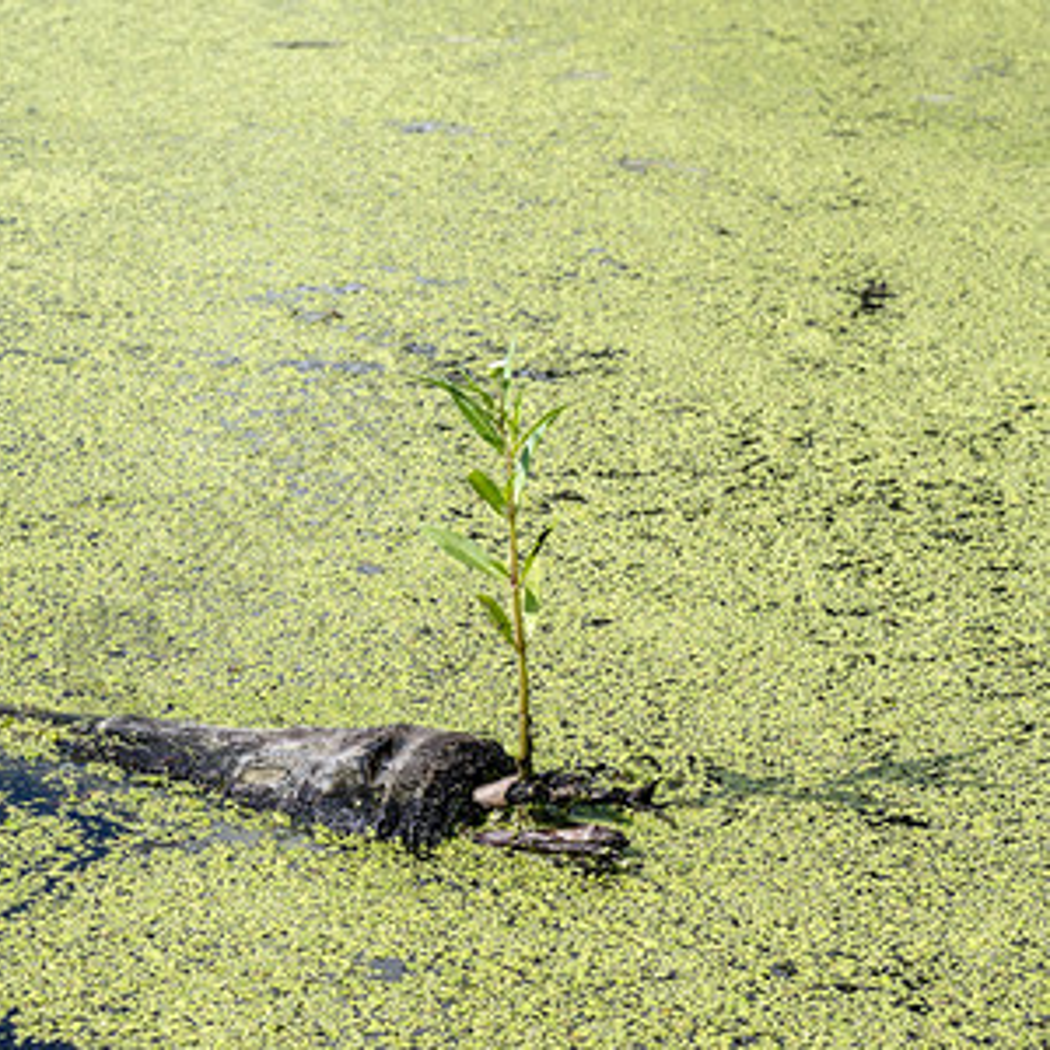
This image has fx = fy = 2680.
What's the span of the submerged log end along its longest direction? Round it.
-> 0.3 m
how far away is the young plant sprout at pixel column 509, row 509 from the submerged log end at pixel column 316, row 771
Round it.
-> 0.2 m
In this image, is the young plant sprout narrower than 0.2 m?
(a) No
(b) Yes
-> (b)
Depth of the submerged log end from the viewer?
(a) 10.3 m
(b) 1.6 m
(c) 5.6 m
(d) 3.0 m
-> (b)
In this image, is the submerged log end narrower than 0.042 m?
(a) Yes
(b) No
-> (b)
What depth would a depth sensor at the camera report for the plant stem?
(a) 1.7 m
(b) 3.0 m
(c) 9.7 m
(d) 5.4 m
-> (a)
